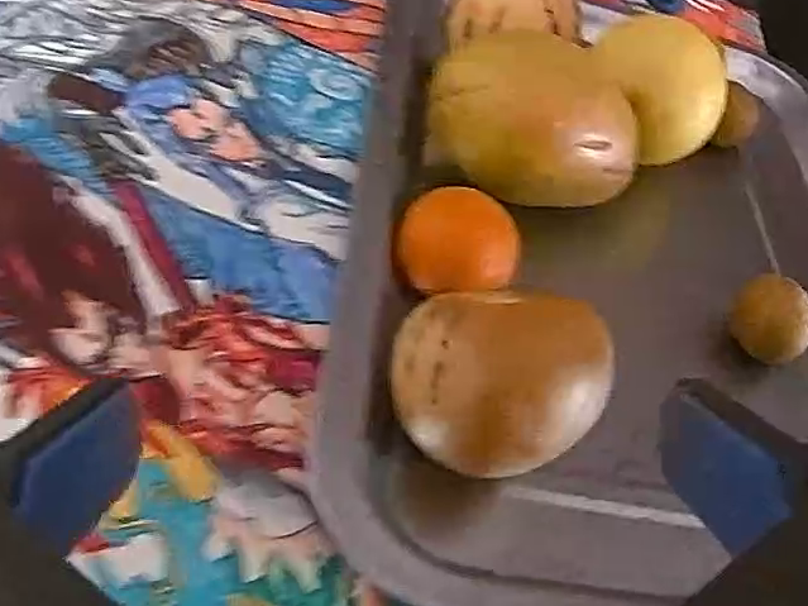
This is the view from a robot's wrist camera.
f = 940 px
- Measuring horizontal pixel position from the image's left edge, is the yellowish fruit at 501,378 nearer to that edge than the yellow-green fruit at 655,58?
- yes
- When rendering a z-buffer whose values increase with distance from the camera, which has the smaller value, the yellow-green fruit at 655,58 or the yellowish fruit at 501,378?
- the yellowish fruit
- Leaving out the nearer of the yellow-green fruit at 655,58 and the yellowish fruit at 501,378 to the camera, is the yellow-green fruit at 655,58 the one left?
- yes
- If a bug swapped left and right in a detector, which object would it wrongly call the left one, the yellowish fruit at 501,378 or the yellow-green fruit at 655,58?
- the yellow-green fruit
